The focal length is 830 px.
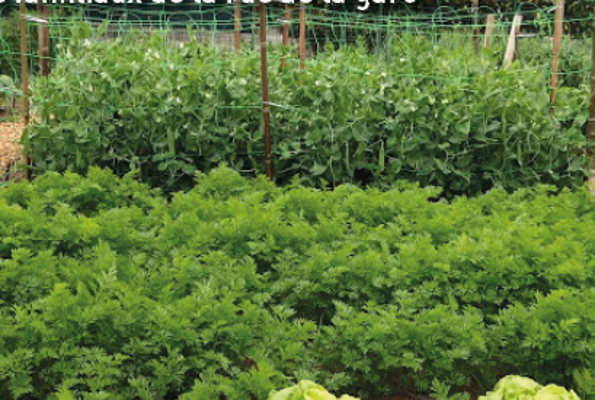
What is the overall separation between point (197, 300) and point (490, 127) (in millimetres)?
3363

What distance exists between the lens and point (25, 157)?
6648mm

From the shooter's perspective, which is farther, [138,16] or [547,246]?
[138,16]

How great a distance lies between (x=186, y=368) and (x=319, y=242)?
49.9 inches

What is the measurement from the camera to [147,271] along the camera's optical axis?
3926mm

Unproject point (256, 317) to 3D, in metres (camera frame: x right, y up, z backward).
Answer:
(-0.16, -0.47, -3.34)

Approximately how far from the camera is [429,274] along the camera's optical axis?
3729mm

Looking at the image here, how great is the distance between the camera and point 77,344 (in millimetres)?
3347

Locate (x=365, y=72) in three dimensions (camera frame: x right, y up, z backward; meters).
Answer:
(0.52, 0.97, -6.37)

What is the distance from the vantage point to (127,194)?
506 centimetres

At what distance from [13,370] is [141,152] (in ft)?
10.3

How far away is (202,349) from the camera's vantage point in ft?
10.8

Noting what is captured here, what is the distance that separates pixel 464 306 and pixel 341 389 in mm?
709

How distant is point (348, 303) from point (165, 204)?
152cm

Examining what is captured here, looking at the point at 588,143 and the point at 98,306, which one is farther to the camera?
the point at 588,143

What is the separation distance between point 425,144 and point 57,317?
3452 millimetres

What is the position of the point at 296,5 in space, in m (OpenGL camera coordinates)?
(-0.02, 3.76, -16.37)

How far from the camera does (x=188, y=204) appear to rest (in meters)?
4.64

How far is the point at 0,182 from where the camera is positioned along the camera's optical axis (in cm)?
600

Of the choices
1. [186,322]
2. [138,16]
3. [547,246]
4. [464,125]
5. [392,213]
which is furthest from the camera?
[138,16]

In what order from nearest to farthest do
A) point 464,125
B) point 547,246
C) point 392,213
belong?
point 547,246 < point 392,213 < point 464,125

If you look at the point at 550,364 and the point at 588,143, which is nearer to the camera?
the point at 550,364

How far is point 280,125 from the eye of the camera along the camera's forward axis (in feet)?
20.2
